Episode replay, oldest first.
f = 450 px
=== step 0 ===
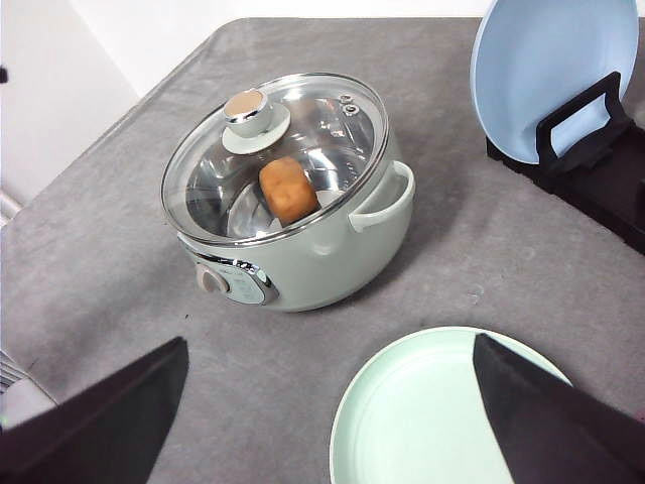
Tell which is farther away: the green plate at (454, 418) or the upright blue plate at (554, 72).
the upright blue plate
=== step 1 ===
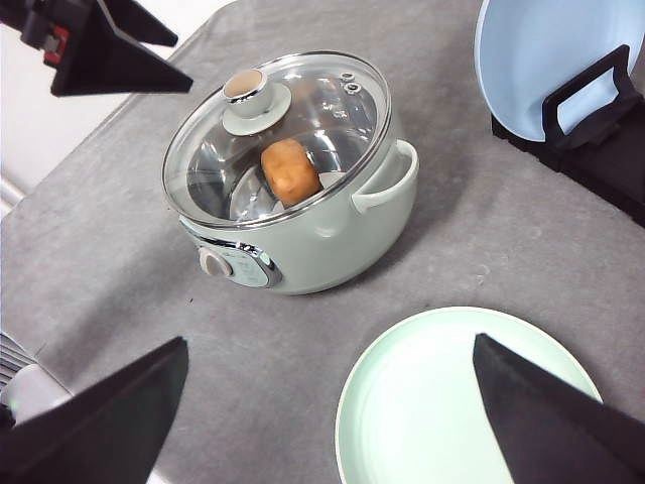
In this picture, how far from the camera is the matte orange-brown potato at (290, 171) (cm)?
about 46.9 cm
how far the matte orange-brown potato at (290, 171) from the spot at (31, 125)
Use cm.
about 125.1 cm
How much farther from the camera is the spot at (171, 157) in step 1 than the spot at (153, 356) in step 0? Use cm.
37.1 cm
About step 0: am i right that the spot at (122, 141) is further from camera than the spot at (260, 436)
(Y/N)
Y
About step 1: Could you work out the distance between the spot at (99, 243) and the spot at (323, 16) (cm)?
about 55.1 cm
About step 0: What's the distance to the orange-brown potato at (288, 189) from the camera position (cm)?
about 47.6 cm
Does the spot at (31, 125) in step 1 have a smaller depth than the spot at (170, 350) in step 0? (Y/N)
N
